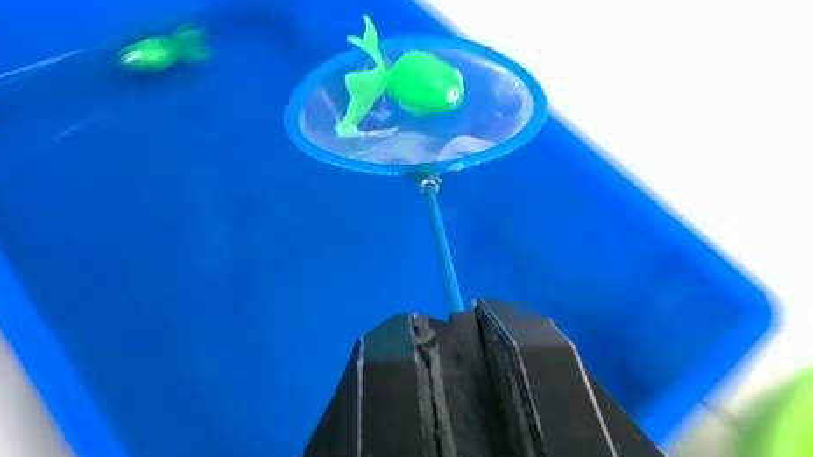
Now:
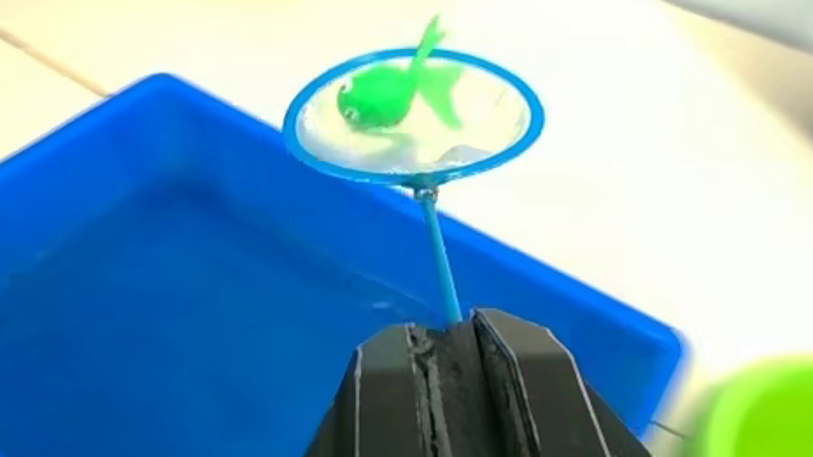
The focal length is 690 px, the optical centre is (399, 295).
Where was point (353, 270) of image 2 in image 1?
hidden
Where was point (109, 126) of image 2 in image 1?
out of view
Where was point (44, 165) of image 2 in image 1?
out of view
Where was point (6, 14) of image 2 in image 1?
out of view
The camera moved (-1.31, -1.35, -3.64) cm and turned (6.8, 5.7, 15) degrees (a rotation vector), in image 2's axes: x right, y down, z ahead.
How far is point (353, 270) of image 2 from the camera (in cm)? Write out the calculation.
Same point in image 1: hidden, so can't triangulate
Depth ≈ 34.3 cm
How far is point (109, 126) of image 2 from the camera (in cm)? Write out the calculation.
Same point in image 1: out of view, so can't triangulate
Depth ≈ 33.6 cm
